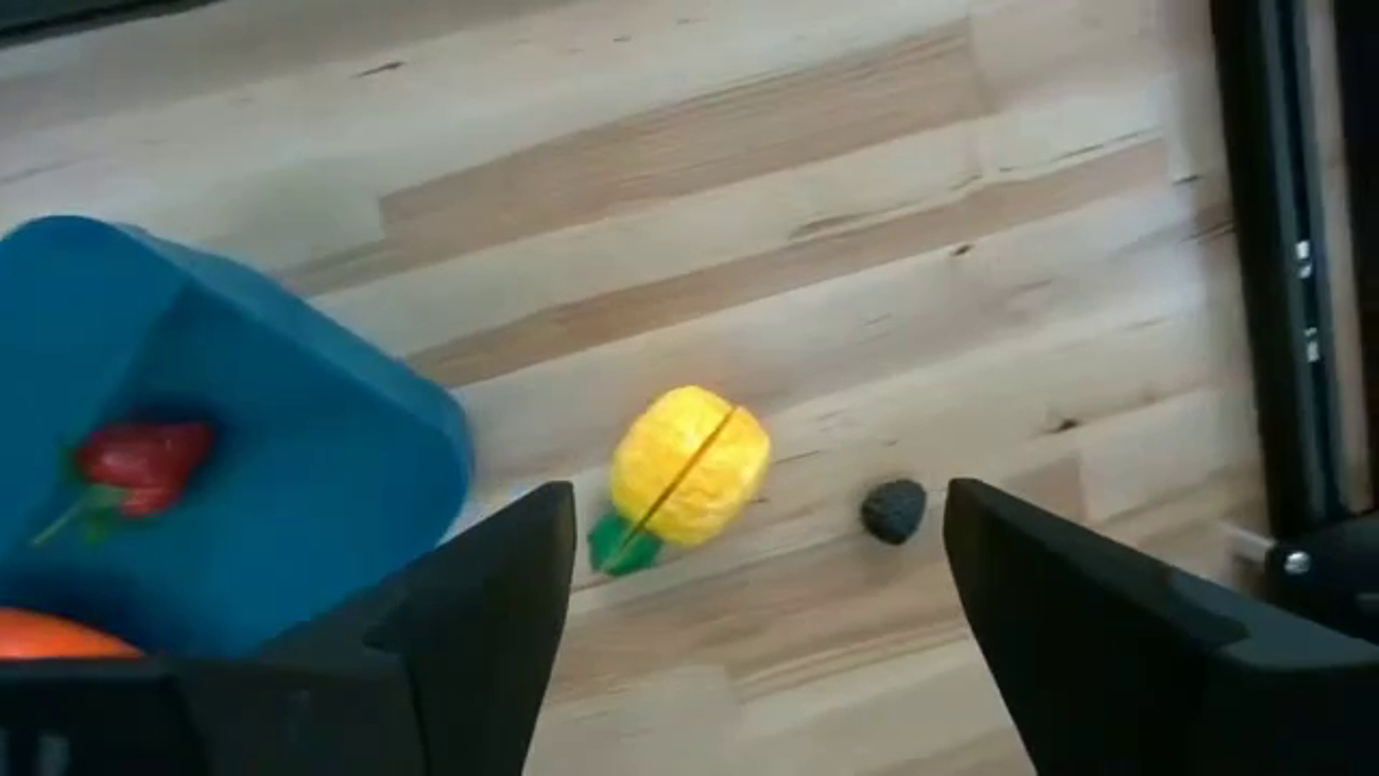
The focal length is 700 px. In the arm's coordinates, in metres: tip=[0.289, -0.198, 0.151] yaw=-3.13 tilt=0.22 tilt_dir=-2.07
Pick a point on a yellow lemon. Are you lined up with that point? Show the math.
Yellow lemon: pixel (688, 468)
Spot straight below the gripper: (686, 367)
Gap right in the picture: about -0.003 m
Gap up in the picture: about -0.027 m
Picture right, in the arm's axes = (cos(yaw), sin(yaw)) = (cos(-3.13), sin(-3.13)) = (-1.000, -0.012)
Picture up, in the arm's axes = (-sin(yaw), cos(yaw)) = (0.012, -1.000)
Move = gap right * picture right + gap up * picture up = -0.003 * (-1.000, -0.012) + (-0.027) * (0.012, -1.000) = (0.003, 0.027) m
New position = tip + move = (0.289, -0.198) + (0.003, 0.027) = (0.292, -0.171) m
Length of the move = sqrt(0.003^2 + 0.027^2) = 0.027 m
Lined up (within 0.02 m)? 0.027 >= 0.02, so no
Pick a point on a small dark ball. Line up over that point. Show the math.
Small dark ball: pixel (895, 511)
Spot straight below the gripper: (686, 367)
Gap right in the picture: about 0.079 m
Gap up in the picture: about -0.055 m
Picture right, in the arm's axes = (cos(yaw), sin(yaw)) = (cos(-3.13), sin(-3.13)) = (-1.000, -0.012)
Picture up, in the arm's axes = (-sin(yaw), cos(yaw)) = (0.012, -1.000)
Move = gap right * picture right + gap up * picture up = 0.079 * (-1.000, -0.012) + (-0.055) * (0.012, -1.000) = (-0.080, 0.054) m
New position = tip + move = (0.289, -0.198) + (-0.080, 0.054) = (0.209, -0.144) m
Length of the move = sqrt((-0.080)^2 + 0.054^2) = 0.097 m
Lined up before the move (within 0.02 m)? 0.097 >= 0.02, so no
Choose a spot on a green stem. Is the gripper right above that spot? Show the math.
Green stem: pixel (102, 496)
Spot straight below the gripper: (686, 367)
Gap right in the picture: about -0.182 m
Gap up in the picture: about -0.031 m
Picture right, in the arm's axes = (cos(yaw), sin(yaw)) = (cos(-3.13), sin(-3.13)) = (-1.000, -0.012)
Picture up, in the arm's axes = (-sin(yaw), cos(yaw)) = (0.012, -1.000)
Move = gap right * picture right + gap up * picture up = -0.182 * (-1.000, -0.012) + (-0.031) * (0.012, -1.000) = (0.182, 0.033) m
New position = tip + move = (0.289, -0.198) + (0.182, 0.033) = (0.471, -0.165) m
Length of the move = sqrt(0.182^2 + 0.033^2) = 0.185 m
Lined up (within 0.02 m)? 0.185 >= 0.02, so no
